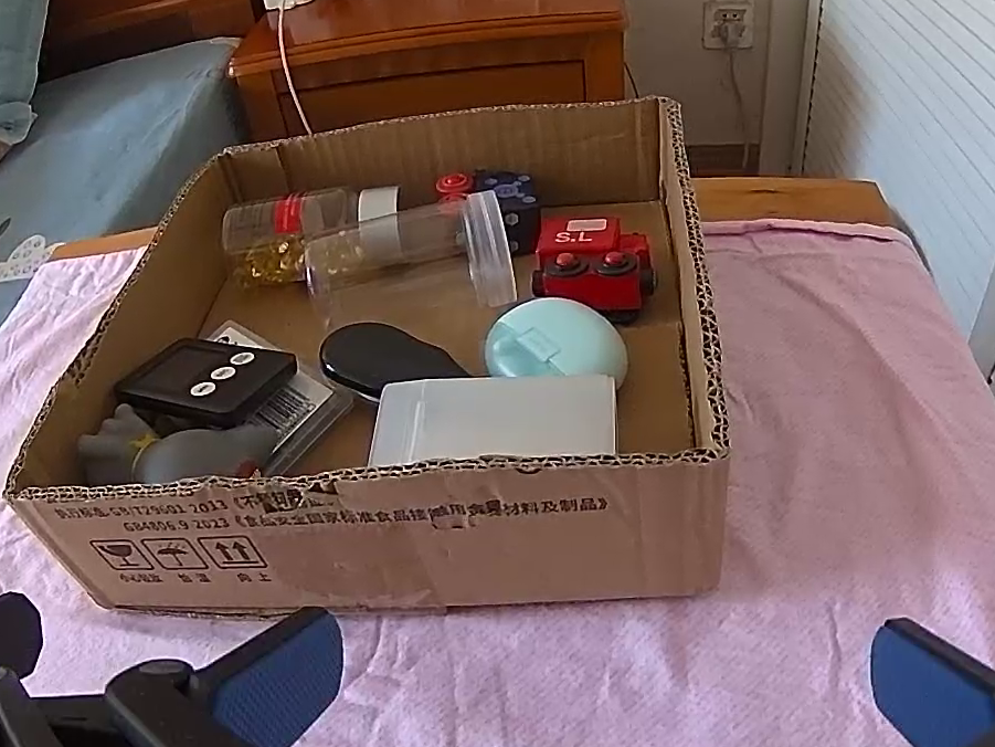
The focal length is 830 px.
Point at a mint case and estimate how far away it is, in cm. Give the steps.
Pixel: (553, 340)
Endpoints: (487, 334), (624, 345)
Apparent size = √((624 - 487)² + (345 - 334)²) = 137 px
Physical size ≈ 5.6 cm
Depth = focal length · physical size / apparent size = 830 · 5.6 / 137 = 33.9 cm
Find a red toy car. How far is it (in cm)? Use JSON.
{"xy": [594, 264], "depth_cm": 35.0}
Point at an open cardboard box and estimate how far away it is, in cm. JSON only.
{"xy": [417, 545], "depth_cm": 25.3}
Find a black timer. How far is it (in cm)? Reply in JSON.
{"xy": [204, 386], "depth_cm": 30.1}
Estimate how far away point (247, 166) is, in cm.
40.6
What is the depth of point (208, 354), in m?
0.327
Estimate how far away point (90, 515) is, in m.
0.238
